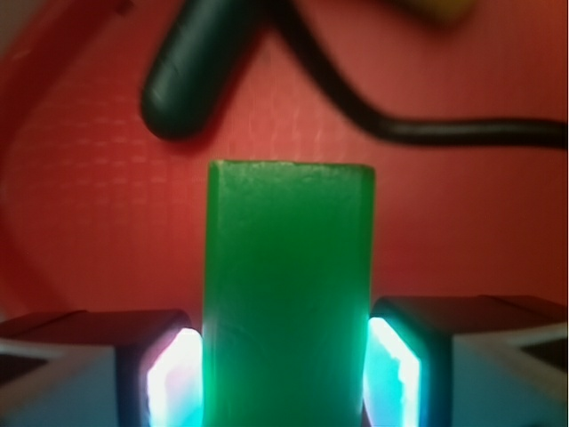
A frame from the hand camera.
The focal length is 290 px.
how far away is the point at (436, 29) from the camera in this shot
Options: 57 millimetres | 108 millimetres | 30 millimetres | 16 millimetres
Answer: 108 millimetres
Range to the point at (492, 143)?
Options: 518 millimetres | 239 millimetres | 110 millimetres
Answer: 110 millimetres
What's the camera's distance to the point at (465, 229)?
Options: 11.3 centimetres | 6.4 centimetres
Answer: 11.3 centimetres
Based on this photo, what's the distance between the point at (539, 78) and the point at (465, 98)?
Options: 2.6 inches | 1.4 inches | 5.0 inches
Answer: 1.4 inches
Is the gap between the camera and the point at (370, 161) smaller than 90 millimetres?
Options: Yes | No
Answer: No
